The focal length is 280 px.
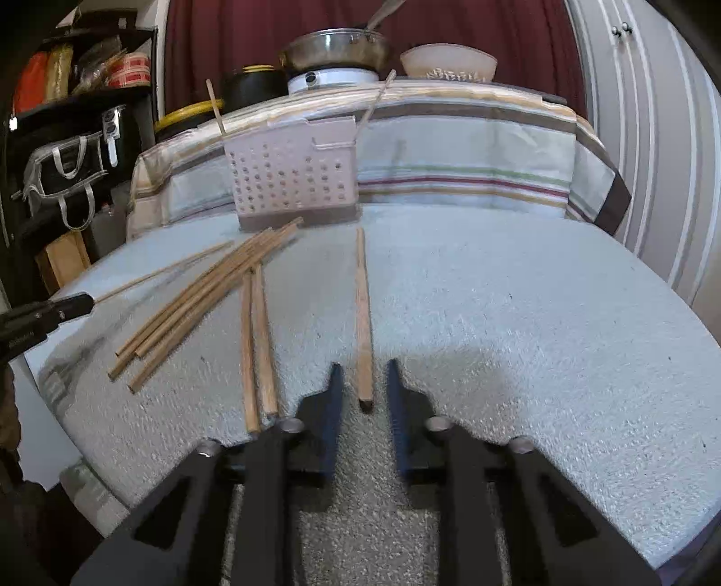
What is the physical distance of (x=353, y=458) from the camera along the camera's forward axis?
9.8cm

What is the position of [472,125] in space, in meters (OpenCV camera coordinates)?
(0.200, -0.328, 0.399)

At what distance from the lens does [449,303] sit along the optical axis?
18.2 cm

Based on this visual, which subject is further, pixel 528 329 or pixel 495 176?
pixel 495 176

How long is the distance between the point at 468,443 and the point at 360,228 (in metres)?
0.29

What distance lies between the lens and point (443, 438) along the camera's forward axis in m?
0.07

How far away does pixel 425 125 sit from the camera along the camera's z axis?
1.383ft

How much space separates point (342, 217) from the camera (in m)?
0.36

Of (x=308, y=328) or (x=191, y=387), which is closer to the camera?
(x=191, y=387)

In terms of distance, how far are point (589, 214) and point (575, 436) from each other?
52.4 centimetres

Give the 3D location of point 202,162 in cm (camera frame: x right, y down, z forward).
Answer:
(-41.3, -36.2, 54.9)

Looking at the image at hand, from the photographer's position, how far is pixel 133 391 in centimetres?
12.4

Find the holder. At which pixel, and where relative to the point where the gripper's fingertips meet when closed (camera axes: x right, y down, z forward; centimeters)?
(293, 180), offset (-9.4, -20.0, 20.4)

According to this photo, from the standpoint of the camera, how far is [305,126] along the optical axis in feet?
0.95

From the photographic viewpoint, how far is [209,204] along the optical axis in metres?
0.61

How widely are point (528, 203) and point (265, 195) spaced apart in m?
0.46

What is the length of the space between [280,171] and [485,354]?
331mm

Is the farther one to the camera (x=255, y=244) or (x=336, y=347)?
(x=255, y=244)
